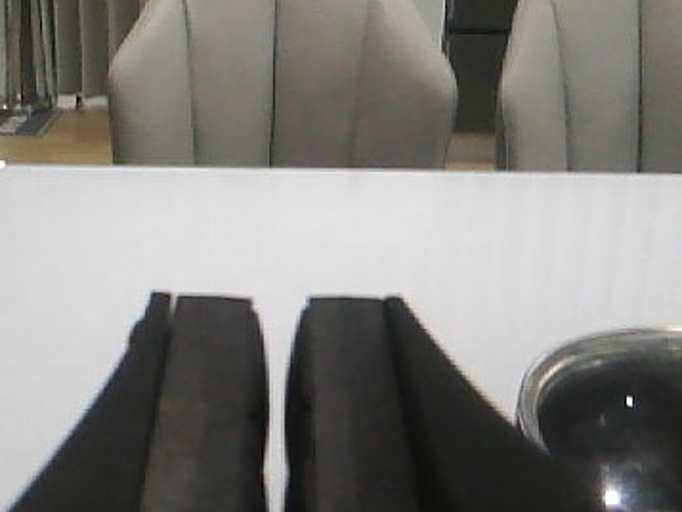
Has the spot at pixel (339,448) got more than 5.6 cm of space between it and the camera?
A: No B: Yes
Answer: B: Yes
Work out which of the spot at pixel (0,300) and the spot at pixel (524,10) is closer to the camera.
A: the spot at pixel (0,300) B: the spot at pixel (524,10)
Answer: A: the spot at pixel (0,300)
is the spot at pixel (121,480) nearer to camera compared to the spot at pixel (472,281)
A: No B: Yes
Answer: B: Yes
Along the viewing direction, how far away is the spot at pixel (381,205)?
A: 82.2 cm B: 31.1 cm C: 50.5 cm D: 133.8 cm
Answer: A: 82.2 cm
I want to know how far the spot at pixel (0,300) is from the spot at pixel (660,264).
A: 47.7 cm B: 30.1 cm C: 75.5 cm
Answer: A: 47.7 cm
Quick check: how far is the spot at pixel (524,10) from the spot at pixel (472,281)?
A: 70.8 cm B: 623.8 cm C: 146.3 cm D: 302.1 cm
Answer: A: 70.8 cm
What depth would a depth sensor at the camera report for the spot at pixel (660,264)?
A: 150.9 cm B: 105.0 cm C: 73.0 cm
Answer: C: 73.0 cm
